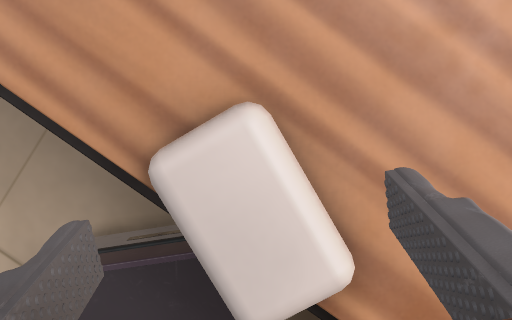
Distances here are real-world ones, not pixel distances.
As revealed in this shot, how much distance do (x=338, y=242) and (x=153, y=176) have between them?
0.125 meters

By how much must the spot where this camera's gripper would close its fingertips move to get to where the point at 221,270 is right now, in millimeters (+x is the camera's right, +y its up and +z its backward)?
(-16, -46, -126)

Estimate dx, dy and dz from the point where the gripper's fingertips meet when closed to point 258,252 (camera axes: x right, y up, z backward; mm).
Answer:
(7, -34, -122)

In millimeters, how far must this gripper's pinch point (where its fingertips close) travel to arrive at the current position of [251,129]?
119

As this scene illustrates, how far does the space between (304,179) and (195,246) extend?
0.268 feet

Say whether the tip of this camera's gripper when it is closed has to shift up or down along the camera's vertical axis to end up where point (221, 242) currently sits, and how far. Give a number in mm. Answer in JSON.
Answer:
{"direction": "down", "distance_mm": 28}

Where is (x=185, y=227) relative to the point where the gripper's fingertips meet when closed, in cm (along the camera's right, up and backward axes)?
(-3.9, -1.9, -12.5)

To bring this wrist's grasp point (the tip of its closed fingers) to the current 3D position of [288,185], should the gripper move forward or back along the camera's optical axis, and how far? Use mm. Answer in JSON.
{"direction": "forward", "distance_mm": 115}

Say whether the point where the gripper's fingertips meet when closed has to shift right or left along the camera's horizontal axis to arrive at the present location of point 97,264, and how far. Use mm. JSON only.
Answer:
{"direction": "left", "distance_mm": 54}

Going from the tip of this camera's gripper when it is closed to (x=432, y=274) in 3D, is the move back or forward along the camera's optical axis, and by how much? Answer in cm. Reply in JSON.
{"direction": "back", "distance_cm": 4.5}

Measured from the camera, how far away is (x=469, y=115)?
0.317 metres

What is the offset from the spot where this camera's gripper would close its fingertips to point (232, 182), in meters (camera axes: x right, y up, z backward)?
(-0.009, 0.010, -0.116)

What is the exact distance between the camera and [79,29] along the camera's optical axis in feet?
1.064

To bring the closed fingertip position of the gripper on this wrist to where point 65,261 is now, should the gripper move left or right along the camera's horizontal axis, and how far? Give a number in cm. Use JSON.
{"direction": "left", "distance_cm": 5.5}

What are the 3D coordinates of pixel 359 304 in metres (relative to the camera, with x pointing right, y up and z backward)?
(0.073, -0.102, -0.343)

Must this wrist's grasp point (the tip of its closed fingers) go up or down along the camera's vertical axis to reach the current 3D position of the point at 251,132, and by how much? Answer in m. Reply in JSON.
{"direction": "up", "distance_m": 0.041}

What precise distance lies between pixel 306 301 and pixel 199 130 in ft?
0.421

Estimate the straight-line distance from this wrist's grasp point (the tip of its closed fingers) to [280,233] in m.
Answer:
0.123

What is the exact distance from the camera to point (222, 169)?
299mm

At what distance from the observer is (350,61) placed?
1.039 feet
